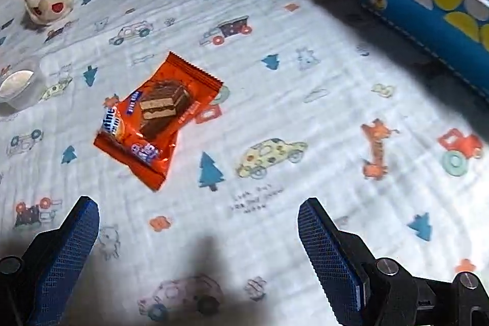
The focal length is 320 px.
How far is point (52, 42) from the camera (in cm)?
40.1
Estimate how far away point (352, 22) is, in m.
0.274
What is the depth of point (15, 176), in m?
0.273
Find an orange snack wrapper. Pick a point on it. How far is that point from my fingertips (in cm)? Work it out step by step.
Where the fingertips would meet: pixel (201, 205), depth ≈ 12.9 cm
Orange snack wrapper: pixel (156, 121), depth ≈ 24.2 cm
Forward = object depth - fingertip depth = 24.2 - 12.9 = 11.3 cm
Right of the fingertips ≈ -3.3 cm
Down from the fingertips ≈ -3.4 cm
Distance = √(forward² + right² + down²) = √(11.3² + (-3.3)² + (-3.4)²) = 12.3 cm
